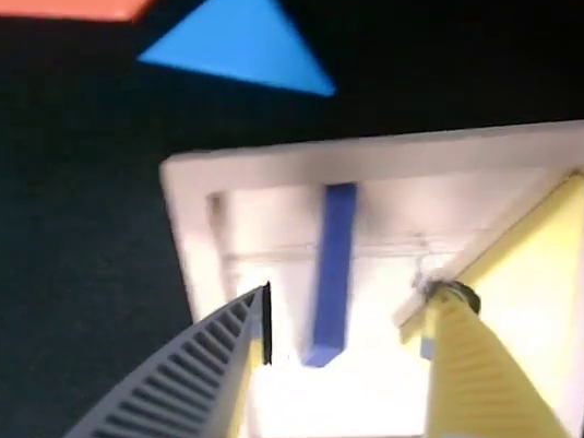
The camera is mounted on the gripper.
How far away from the viewer does point (215, 368) sit in mm? Answer in a sentence.
The distance from the camera to point (215, 368) comes out to 97 millimetres.
How far away from the viewer does the wooden tray at (394, 146) sit in mm? Answer in a sentence.
The distance from the camera to the wooden tray at (394, 146) comes out to 121 millimetres.
How far away from the viewer does point (357, 344) sit in mm? Answer in a sentence.
The distance from the camera to point (357, 344) comes out to 154 millimetres.
How far away from the viewer does point (253, 427) sit in mm? Answer in a sentence.
The distance from the camera to point (253, 427) comes out to 170 millimetres.
How far away from the viewer does point (395, 340) sit in mm? Answer in a sentence.
The distance from the camera to point (395, 340) comes out to 153 millimetres.
